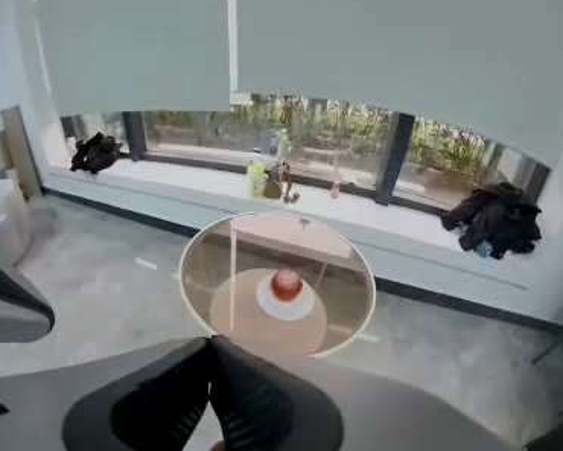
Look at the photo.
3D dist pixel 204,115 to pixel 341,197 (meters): 1.0
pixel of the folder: Folder not found.
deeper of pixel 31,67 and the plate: pixel 31,67
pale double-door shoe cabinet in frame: No.
